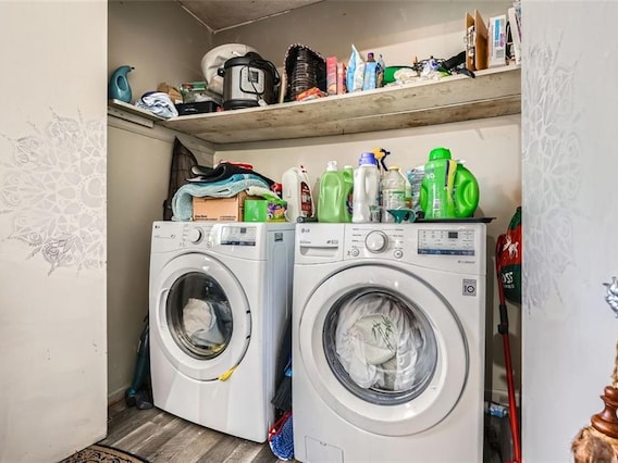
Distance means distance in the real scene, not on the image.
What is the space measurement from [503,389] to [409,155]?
1339mm

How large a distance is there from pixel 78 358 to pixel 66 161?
802 mm

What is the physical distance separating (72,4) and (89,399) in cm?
161

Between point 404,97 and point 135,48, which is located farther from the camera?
point 135,48

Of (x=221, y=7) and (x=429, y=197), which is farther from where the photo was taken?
(x=221, y=7)

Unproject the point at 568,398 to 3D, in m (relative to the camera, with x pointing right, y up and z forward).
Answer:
(0.54, -0.35, 0.65)

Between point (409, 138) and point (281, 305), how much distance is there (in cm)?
120

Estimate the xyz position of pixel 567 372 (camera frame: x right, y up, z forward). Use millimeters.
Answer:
(543, -296, 653)

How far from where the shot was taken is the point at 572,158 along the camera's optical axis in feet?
2.15

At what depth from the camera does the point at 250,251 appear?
1375mm

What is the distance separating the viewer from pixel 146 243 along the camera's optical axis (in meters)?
1.96

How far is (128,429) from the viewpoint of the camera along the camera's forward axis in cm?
152

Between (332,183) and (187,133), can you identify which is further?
(187,133)

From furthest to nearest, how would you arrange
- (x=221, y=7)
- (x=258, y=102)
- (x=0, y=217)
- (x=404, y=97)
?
(x=221, y=7), (x=258, y=102), (x=404, y=97), (x=0, y=217)

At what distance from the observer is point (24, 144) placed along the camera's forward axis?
118 centimetres

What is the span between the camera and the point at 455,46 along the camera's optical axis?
1706mm

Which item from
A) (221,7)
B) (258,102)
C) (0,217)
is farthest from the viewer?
(221,7)

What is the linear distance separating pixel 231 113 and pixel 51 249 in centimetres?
103

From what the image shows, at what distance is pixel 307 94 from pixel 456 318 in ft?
4.03

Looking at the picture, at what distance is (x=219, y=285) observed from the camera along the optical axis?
1.47 meters

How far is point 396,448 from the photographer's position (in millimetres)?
1108

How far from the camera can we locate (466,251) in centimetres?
102

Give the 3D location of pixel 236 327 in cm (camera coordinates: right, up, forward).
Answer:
(-31, -41, 139)
